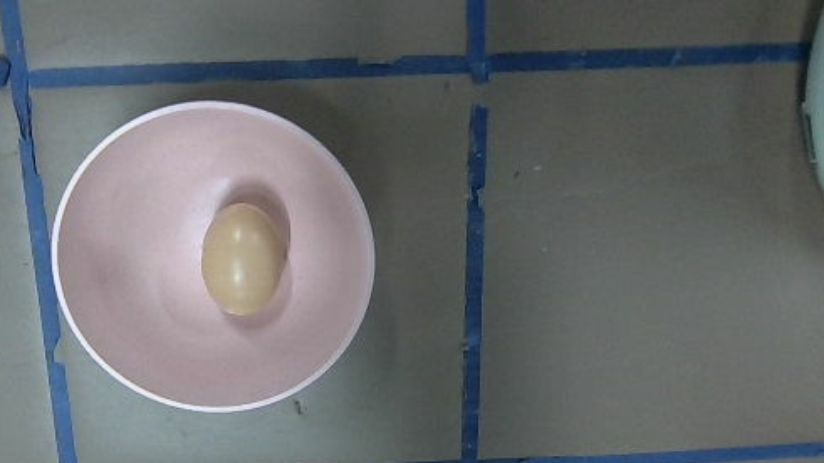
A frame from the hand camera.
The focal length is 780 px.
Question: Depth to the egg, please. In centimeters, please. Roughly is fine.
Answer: 39

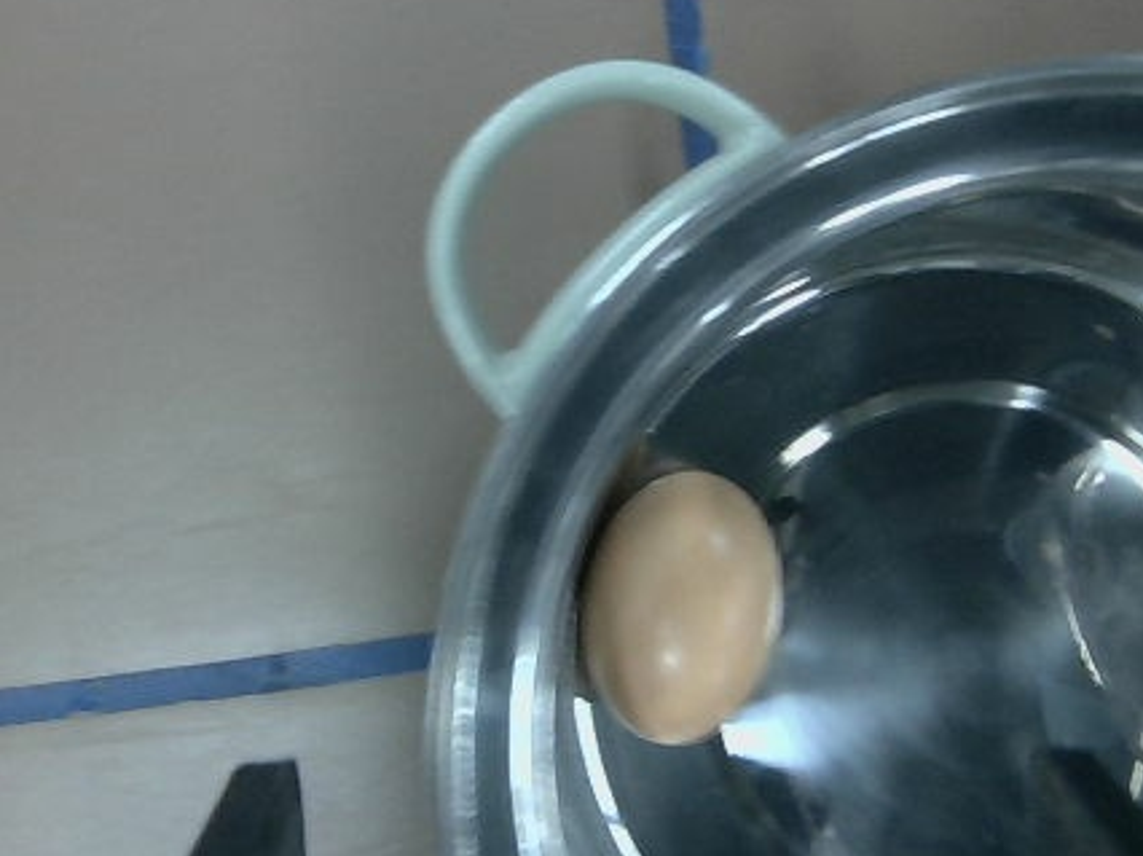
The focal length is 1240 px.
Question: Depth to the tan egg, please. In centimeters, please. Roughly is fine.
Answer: 28

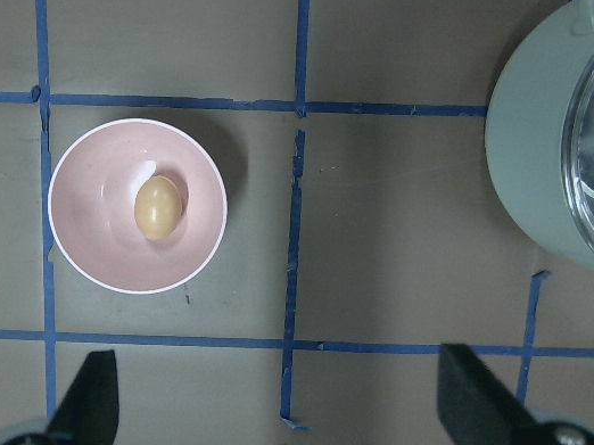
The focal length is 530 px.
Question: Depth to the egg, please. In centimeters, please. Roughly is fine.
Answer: 47

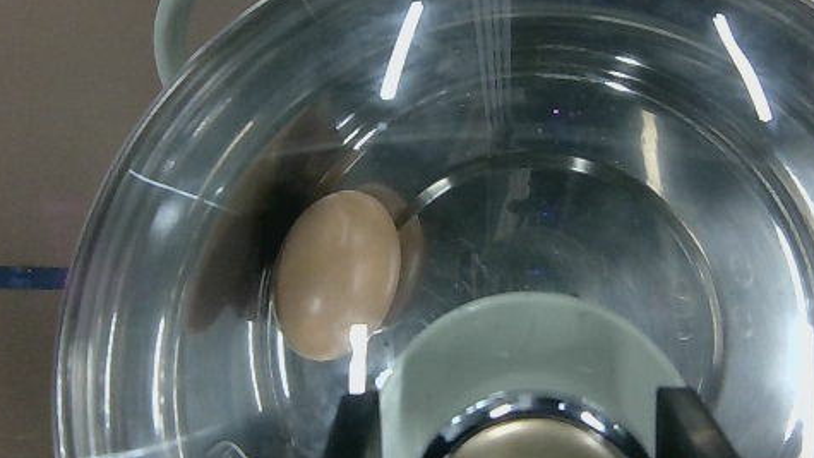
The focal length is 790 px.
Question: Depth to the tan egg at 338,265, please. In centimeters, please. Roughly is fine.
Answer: 26

